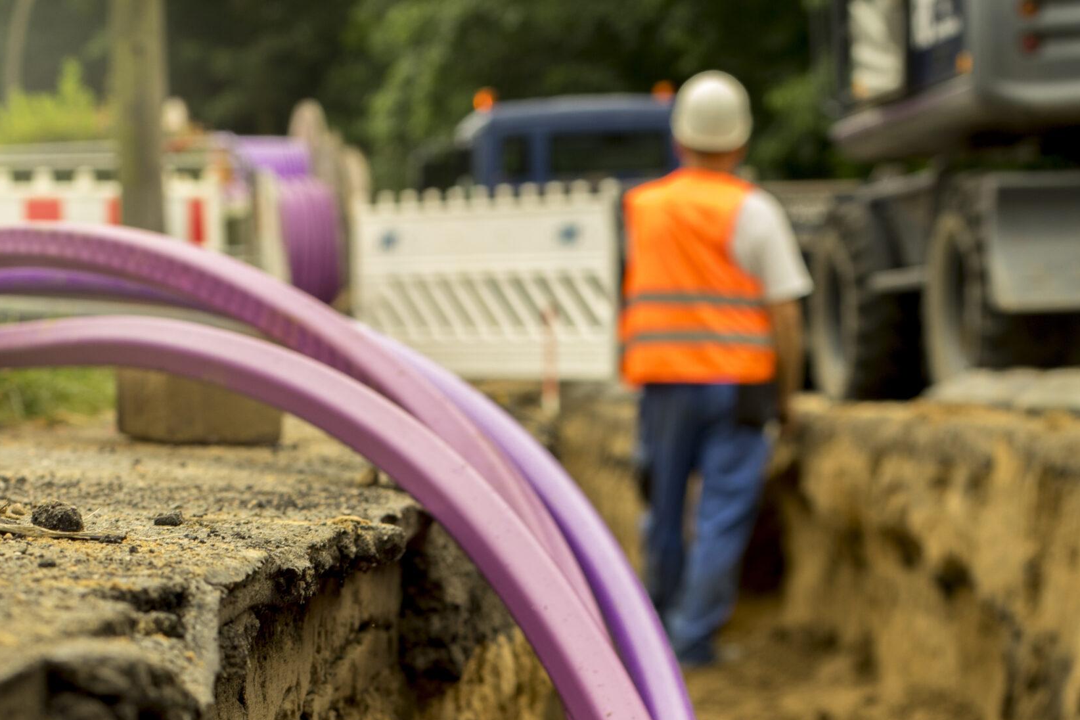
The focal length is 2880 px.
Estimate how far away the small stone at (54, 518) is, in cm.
316.0
